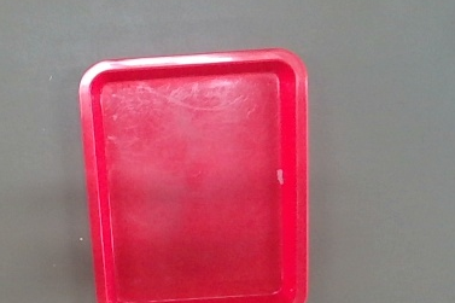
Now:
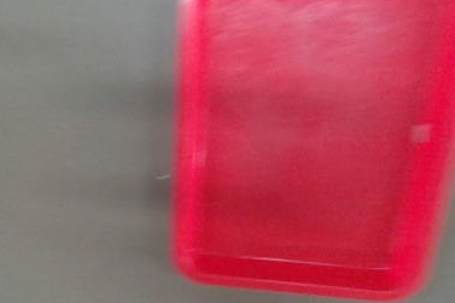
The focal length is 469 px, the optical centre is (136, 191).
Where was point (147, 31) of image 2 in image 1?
[54, 118]
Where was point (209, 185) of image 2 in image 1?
[121, 240]
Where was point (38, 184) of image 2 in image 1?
out of view
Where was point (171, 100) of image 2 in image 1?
[81, 172]
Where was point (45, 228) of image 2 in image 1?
out of view
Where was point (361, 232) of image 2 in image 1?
[252, 263]
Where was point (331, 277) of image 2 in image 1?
out of view
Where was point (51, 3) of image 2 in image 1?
out of view
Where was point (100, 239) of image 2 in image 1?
out of view
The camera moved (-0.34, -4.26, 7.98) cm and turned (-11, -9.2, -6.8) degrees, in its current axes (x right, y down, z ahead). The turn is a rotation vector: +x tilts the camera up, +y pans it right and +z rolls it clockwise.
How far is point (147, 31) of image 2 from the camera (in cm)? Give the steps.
In image 1: (54, 118)
Lens distortion: small
With the camera's turn undone = (54, 118) rotated by (11, 9.2, 6.8) degrees = (143, 18)
Disparity in y = 18 - 31 = -13 px
Pixels from centre = 18 - 191 = -173 px
Depth = (focal length * move down - pixels from centre * move ahead) / disparity = (469 * (-4.26) - (-173) * 7.98) / (-13) = (-1997.94 - (-1380.54)) / (-13) = -617.4 / (-13) = 47.5 cm
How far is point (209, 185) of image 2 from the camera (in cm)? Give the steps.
In image 1: (121, 240)
Lens distortion: small
With the camera's turn undone = (121, 240) rotated by (11, 9.2, 6.8) degrees = (196, 152)
Disparity in y = 152 - 185 = -33 px
Pixels from centre = 152 - 191 = -39 px
Depth = (focal length * move down - pixels from centre * move ahead) / disparity = (469 * (-4.26) - (-39) * 7.98) / (-33) = (-1997.94 - (-311.22)) / (-33) = -1686.72 / (-33) = 51.1 cm
